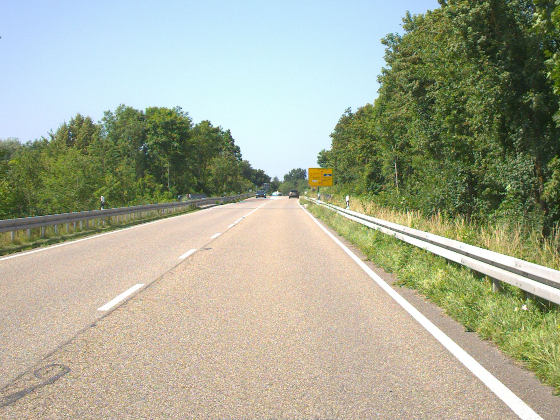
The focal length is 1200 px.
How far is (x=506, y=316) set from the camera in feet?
38.6

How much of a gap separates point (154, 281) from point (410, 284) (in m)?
4.13

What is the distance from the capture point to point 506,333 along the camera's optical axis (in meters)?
11.7

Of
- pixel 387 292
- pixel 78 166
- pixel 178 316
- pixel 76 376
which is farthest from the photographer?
pixel 78 166

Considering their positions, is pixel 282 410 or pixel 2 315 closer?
pixel 282 410

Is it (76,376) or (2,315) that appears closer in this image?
(76,376)

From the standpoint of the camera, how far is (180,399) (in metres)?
8.81

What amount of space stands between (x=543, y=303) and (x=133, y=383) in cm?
493

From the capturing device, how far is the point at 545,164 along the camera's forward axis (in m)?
30.2

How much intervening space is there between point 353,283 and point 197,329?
681 centimetres

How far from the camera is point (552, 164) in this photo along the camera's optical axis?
30593 millimetres

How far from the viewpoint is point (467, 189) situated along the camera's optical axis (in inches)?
1507

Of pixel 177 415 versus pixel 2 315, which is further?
pixel 2 315

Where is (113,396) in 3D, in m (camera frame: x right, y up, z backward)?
(-1.23, -1.37, -8.89)

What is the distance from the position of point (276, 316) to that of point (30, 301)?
3.82 metres

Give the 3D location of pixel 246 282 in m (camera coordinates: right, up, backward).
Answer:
(-0.55, -1.18, -19.66)

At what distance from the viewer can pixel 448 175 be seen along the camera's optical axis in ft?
152

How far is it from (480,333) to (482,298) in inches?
68.5

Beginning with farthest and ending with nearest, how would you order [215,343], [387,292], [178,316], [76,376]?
[387,292] > [178,316] > [215,343] > [76,376]

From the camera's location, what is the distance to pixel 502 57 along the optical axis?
103ft

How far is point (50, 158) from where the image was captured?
262 ft

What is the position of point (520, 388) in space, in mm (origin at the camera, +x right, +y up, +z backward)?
(1876, -1381, -9322)

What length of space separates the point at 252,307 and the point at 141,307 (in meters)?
1.42
